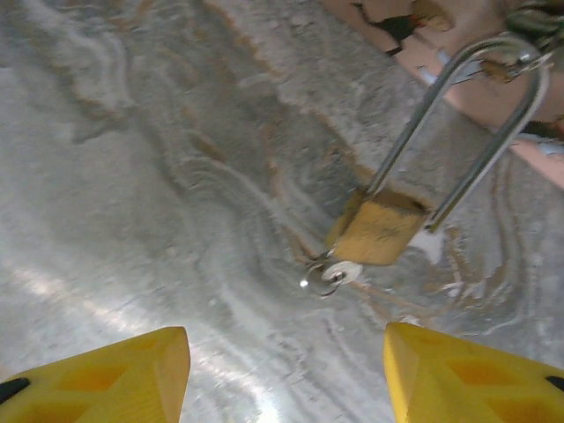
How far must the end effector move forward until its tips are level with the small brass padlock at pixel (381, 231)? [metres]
Roughly 0.033 metres ahead of the tips.
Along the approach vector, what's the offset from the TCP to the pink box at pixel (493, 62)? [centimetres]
It's 3.8 centimetres.
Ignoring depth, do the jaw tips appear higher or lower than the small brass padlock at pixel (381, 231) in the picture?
The jaw tips are lower in the picture.
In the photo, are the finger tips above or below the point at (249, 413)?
In the photo, the finger tips are above the point at (249, 413).
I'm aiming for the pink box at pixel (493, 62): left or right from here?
Right for the pink box at pixel (493, 62).
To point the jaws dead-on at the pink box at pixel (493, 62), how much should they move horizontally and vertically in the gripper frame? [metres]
Move the gripper 0.060 metres right and 0.069 metres up.
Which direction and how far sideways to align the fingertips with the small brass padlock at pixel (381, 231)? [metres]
0.032 metres right, more or less.
